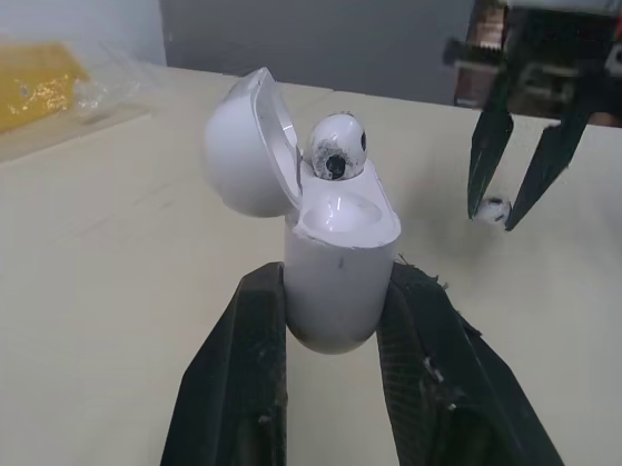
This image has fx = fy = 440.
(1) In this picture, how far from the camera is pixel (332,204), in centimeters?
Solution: I'd say 7.5 cm.
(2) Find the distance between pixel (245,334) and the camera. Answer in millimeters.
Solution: 67 mm from the camera.
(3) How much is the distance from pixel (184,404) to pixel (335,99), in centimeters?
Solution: About 56.1 cm.
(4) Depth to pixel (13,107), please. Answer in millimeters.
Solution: Approximately 417 mm.
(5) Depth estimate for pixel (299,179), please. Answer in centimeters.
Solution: Roughly 7.7 cm.
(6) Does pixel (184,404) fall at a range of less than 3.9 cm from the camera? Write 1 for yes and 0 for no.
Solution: 0
